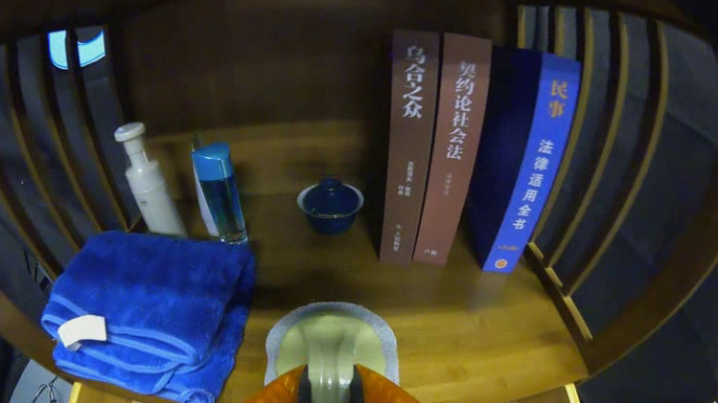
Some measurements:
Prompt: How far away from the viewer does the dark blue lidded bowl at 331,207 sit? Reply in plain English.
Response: 14.0 in or so.

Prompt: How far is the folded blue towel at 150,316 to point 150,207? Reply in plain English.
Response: It comes to 6.4 in.

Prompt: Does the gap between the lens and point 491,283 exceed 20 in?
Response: No

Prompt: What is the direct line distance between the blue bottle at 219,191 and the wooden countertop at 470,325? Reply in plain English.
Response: The distance is about 11.6 in.

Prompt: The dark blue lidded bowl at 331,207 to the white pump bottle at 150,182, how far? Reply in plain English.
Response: Close to 8.2 in.

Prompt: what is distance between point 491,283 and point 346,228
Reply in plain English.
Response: Estimated: 7.2 in.

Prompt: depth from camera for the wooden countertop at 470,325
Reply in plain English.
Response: That's 10.4 in.

